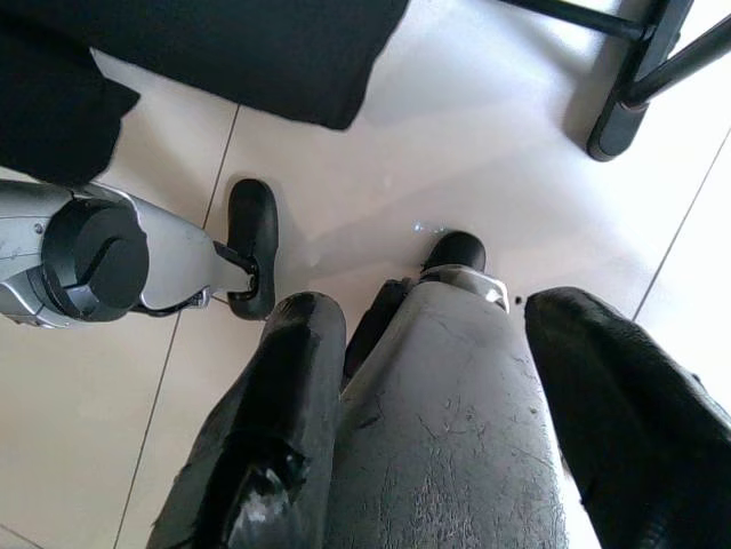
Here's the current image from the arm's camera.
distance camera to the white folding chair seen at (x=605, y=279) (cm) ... not visible
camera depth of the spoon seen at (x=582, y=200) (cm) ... not in the image
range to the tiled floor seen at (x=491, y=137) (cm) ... 54.6
